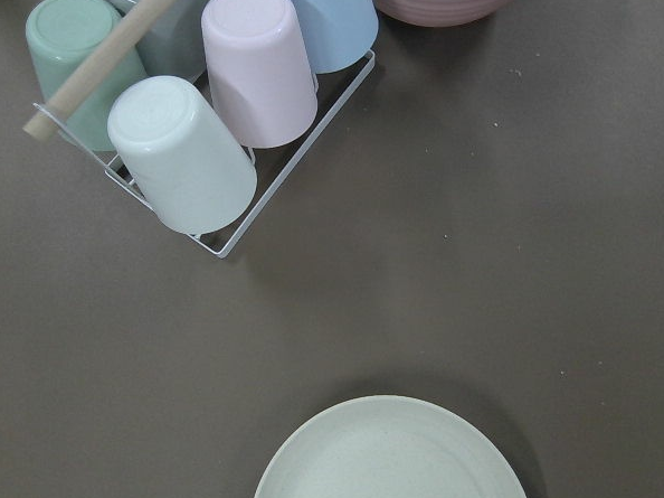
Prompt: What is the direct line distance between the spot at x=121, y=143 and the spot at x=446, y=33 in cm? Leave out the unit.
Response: 32.5

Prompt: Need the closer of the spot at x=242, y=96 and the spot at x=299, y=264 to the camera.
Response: spot at x=242, y=96

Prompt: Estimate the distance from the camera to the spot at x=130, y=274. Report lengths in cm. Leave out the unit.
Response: 44.2

